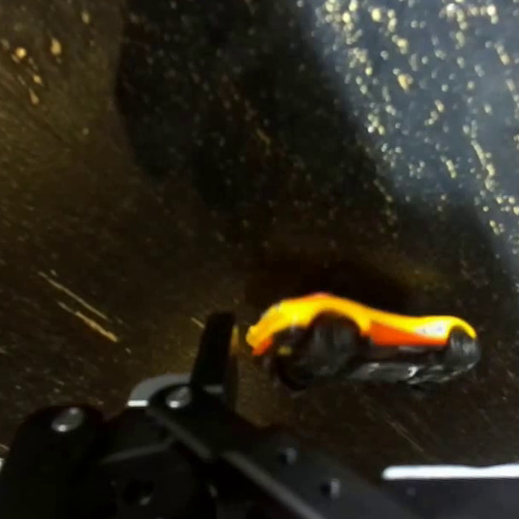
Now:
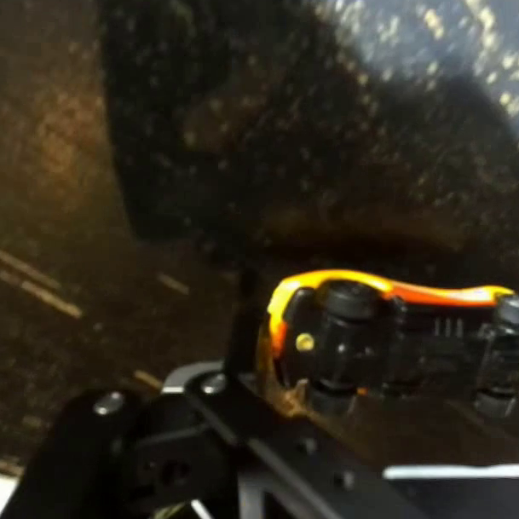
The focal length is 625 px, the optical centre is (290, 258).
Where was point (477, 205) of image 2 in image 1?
[454, 294]
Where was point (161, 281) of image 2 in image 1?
[190, 322]
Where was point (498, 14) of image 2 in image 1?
[499, 168]
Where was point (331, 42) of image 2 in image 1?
[371, 171]
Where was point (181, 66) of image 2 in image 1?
[252, 174]
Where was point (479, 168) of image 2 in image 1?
[461, 268]
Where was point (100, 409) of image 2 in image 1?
on the gripper
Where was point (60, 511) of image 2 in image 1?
on the gripper
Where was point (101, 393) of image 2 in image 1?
on the gripper
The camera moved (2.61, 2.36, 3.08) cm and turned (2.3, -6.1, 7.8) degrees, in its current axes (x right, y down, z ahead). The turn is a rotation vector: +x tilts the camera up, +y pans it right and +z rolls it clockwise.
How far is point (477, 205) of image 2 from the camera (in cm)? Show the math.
Same point in image 1: (454, 294)
Lens distortion: small
Without the rotation = (454, 294) rotated by (-2.3, 6.1, -7.8) degrees = (533, 293)
Disparity in y = 293 - 205 = 88 px
Pixels from centre = 293 - 258 = 35 px
Depth = (focal length × move down - pixels from centre × move ahead) / disparity = (625 × 2.36 - 35 × 3.08) / 88 = (1475 - 107.8) / 88 = 1367.2 / 88 = 15.5 cm
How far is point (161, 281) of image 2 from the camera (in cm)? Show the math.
Same point in image 1: (190, 322)
Lens distortion: small
Without the rotation = (190, 322) rotated by (-2.3, 6.1, -7.8) degrees = (268, 355)
Disparity in x = 268 - 161 = 107 px
Pixels from centre = 268 - 290 = -22 px
Depth = (focal length × move right - pixels from centre × move ahead) / disparity = (625 × 2.61 - (-22) × 3.08) / 107 = (1631.25 - (-67.76)) / 107 = 1699.01 / 107 = 15.9 cm
